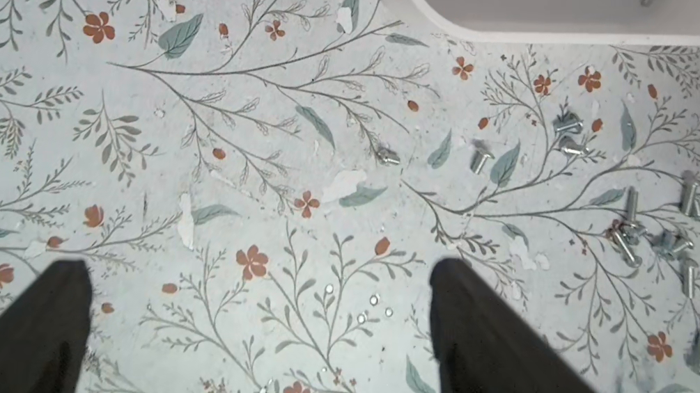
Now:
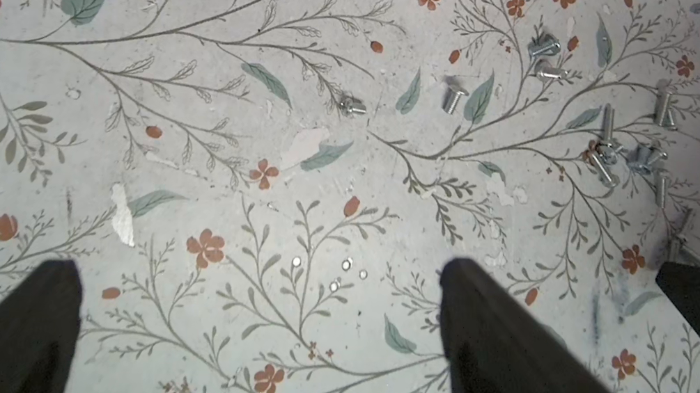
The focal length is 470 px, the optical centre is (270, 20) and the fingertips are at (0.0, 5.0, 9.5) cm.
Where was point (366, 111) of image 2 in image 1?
[400, 162]
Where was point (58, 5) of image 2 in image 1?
[156, 41]
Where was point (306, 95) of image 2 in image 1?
[348, 140]
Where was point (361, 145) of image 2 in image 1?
[394, 191]
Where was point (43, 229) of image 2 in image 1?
[122, 222]
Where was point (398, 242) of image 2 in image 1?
[423, 287]
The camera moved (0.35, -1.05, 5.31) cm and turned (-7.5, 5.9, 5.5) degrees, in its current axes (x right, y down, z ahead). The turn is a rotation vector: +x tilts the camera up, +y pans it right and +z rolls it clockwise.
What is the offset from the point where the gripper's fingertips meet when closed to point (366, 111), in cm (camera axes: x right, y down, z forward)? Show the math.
In image 1: (400, 162)
Lens distortion: small, but non-square pixels can throw off triangulation
Depth ≈ 26.1 cm
Right of the camera ≈ 5.3 cm
Down from the camera ≈ 4.8 cm
From the fingertips = (right, down, depth) - fingertips = (5.3, 4.8, 26.1) - (0.0, 5.0, 9.5) = (5.3, -0.2, 16.6) cm
Between the fingers? no
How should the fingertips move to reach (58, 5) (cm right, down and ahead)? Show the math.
In image 1: (156, 41)
Lens distortion: small
With the camera's turn undone = (156, 41) rotated by (7.5, -5.9, -5.5) degrees = (103, -7)
Shift in x = 103 - 58 = 45 px
Pixels from centre = 103 - 270 = -167 px
Depth = (focal length × move right - pixels from centre × move ahead) / shift = (470 × 0.35 - (-167) × 5.31) / 45 = (164.5 - (-886.77)) / 45 = 1051.27 / 45 = 23.4 cm
Right of the camera = (x - centre x) × depth / focal length = (58 - 270) × 23.4 / 470 = -10.6 cm
Down from the camera = (y - centre y) × depth / focal length = (5 - 20) × 23.4 / 470 = -0.7 cm
From the fingertips = (right, down, depth) - fingertips = (-10.6, -0.7, 23.4) - (0.0, 5.0, 9.5) = (-10.6, -5.7, 13.9) cm
Between the fingers? no
